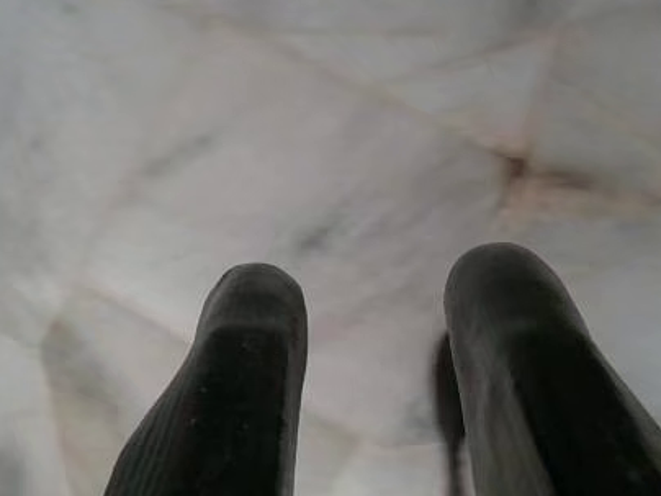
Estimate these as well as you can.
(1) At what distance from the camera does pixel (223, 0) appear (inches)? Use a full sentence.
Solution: The distance from the camera to pixel (223, 0) is 29.2 inches.
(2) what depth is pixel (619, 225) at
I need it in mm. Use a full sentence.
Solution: The camera sees pixel (619, 225) at a depth of 637 millimetres.
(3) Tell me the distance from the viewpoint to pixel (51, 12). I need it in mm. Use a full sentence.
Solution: The distance between the lens and pixel (51, 12) is 796 millimetres.
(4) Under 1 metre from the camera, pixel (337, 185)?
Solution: yes
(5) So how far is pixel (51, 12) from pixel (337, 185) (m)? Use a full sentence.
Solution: The 3D distance between pixel (51, 12) and pixel (337, 185) comes to 0.429 metres.
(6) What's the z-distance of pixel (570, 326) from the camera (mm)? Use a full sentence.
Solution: Pixel (570, 326) is at a depth of 81 millimetres.
